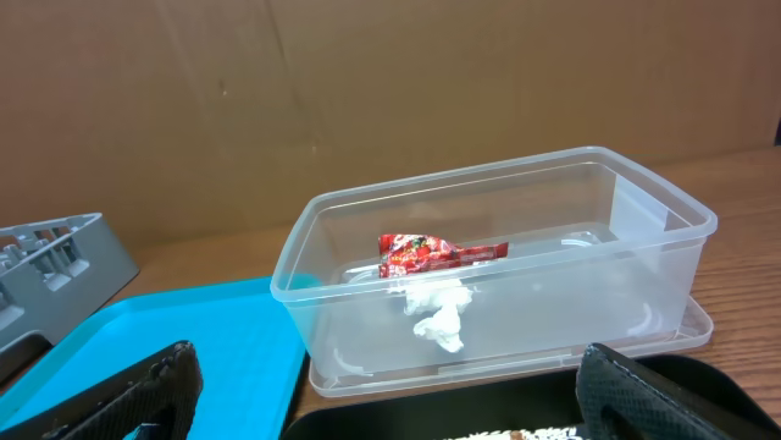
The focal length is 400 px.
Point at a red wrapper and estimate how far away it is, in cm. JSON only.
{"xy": [413, 254], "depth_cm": 41.2}
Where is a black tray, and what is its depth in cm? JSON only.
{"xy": [530, 403], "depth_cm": 25.1}
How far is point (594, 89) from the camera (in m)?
0.539
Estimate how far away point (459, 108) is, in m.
0.560
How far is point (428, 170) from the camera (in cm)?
60.4
